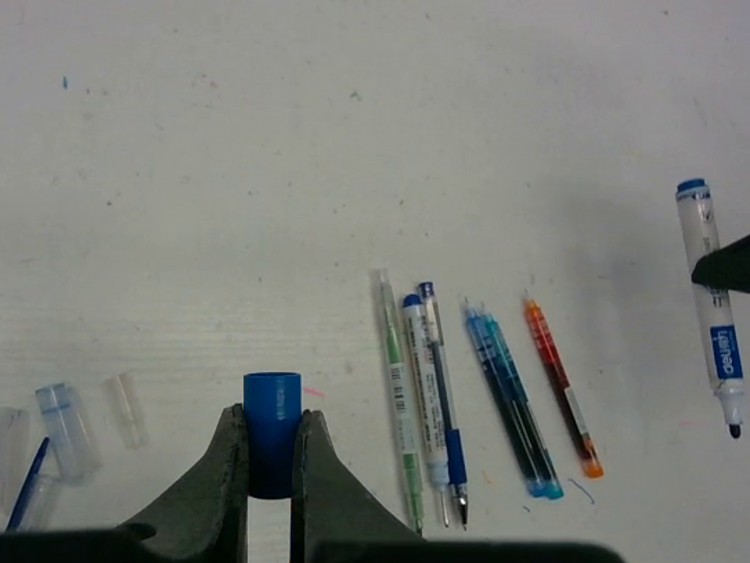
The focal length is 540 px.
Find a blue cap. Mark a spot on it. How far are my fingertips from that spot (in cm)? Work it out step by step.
Where the fingertips would meet: at (288, 425), depth ≈ 14.8 cm
Blue cap: at (273, 399), depth ≈ 13.3 cm
Forward = object depth - fingertip depth = 13.3 - 14.8 = -1.5 cm
Right of the fingertips ≈ -0.3 cm
Down from the fingertips ≈ -0.9 cm
Distance = √(forward² + right² + down²) = √((-1.5)² + (-0.3)² + (-0.9)²) = 1.8 cm
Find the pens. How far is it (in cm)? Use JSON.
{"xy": [436, 394], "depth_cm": 29.1}
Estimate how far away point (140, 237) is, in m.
0.260
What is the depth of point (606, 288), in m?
0.365
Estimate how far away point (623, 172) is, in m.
0.393
